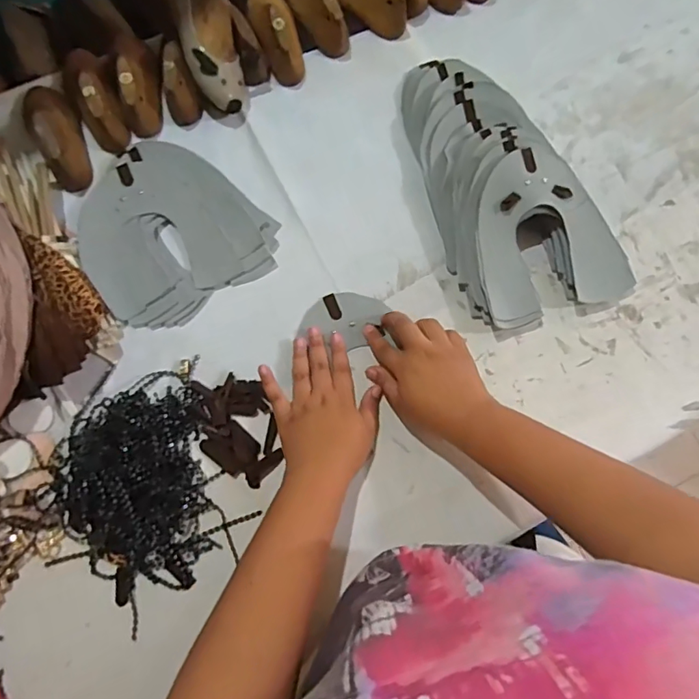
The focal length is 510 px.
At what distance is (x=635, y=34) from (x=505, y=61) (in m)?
0.162

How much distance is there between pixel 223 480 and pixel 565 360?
0.354 meters

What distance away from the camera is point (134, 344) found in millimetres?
501

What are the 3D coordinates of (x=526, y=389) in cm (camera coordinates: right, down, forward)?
(17.4, 3.9, 50.7)

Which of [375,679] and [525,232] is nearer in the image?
[375,679]

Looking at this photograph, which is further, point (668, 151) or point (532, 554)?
point (668, 151)

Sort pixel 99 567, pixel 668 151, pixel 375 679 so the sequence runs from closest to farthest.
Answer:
pixel 375 679, pixel 99 567, pixel 668 151

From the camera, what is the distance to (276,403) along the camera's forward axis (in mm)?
465

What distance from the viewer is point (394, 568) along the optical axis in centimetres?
36.3

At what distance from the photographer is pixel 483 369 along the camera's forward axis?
51.2 centimetres

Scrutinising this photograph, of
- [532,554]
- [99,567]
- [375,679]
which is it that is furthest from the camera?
[99,567]

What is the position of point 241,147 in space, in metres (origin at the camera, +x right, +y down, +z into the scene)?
(-0.121, -0.225, 0.561)

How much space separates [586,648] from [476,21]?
0.695 metres

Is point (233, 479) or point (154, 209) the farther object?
point (154, 209)

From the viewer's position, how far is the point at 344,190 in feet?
1.855

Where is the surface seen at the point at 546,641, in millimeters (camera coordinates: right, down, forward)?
(77, 114, 202)

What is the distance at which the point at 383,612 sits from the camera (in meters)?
0.273

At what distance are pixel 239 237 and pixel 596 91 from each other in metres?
0.460

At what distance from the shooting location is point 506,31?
0.643 meters

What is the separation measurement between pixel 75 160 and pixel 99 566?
0.407 metres

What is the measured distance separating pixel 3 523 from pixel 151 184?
1.168ft

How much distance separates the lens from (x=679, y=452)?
1.283 metres

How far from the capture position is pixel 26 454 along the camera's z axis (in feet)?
1.496
